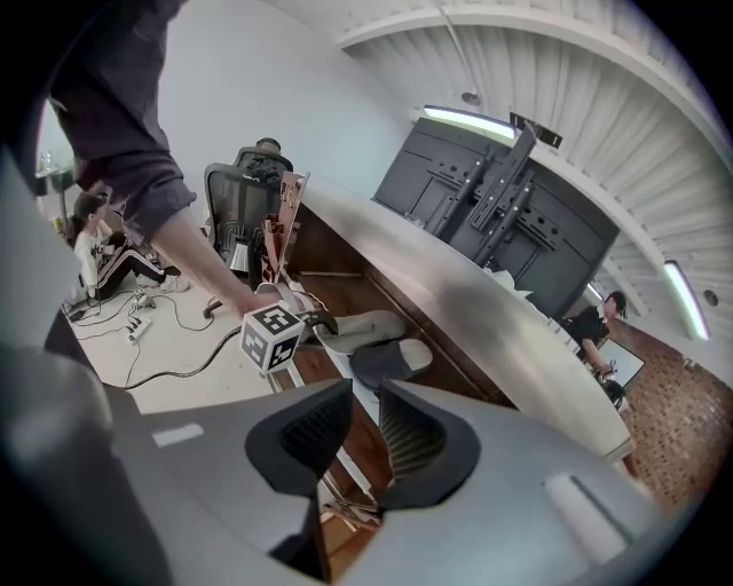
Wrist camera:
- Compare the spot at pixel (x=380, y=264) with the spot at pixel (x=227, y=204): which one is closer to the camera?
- The spot at pixel (x=380, y=264)
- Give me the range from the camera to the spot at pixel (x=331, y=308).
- ~50.8 centimeters
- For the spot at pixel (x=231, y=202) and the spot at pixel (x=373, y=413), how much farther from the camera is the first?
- ~37.8 centimeters
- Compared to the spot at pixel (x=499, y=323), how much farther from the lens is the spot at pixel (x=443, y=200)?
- ~59.6 centimeters
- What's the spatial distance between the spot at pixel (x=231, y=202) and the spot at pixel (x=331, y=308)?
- ~79.0 centimeters
